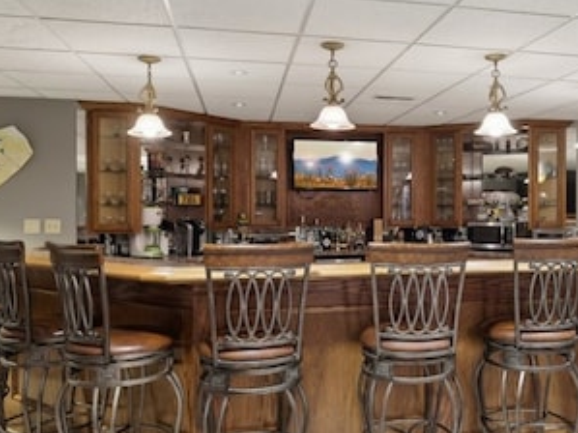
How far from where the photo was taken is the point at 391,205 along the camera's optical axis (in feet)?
23.5

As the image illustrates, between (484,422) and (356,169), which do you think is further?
(356,169)

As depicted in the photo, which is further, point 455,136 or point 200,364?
point 455,136

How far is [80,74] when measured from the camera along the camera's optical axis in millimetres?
4773

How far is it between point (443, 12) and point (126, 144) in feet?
12.9

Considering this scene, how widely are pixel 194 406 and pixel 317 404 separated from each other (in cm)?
63

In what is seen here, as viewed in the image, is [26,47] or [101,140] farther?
[101,140]

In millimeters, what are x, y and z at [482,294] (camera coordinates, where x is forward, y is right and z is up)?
(3126, 1096, -443)

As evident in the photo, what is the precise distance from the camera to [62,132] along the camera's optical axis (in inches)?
231

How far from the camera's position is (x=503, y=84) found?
14.8 ft

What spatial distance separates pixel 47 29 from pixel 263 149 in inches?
147

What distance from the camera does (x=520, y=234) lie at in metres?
6.49

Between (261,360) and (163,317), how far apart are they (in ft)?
2.61

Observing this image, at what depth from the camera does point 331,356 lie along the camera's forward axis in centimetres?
310

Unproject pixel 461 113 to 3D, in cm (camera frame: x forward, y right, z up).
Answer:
(600, 187, 112)

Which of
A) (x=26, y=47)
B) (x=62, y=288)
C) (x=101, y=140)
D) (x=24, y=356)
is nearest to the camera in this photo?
(x=62, y=288)

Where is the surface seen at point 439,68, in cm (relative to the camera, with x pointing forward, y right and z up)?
(408, 111, 108)

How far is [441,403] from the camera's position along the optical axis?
10.2 feet

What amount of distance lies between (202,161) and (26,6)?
350 cm

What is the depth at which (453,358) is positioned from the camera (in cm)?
265

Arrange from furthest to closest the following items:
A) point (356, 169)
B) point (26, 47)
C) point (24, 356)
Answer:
point (356, 169) > point (26, 47) > point (24, 356)

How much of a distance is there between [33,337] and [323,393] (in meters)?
1.53

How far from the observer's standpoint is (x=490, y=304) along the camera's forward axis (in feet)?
10.3
